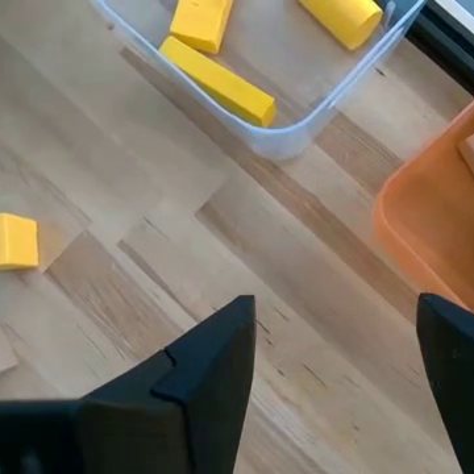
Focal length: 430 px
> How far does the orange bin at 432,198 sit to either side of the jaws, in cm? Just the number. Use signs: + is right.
7.4
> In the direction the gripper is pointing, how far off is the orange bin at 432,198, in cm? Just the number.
17.5
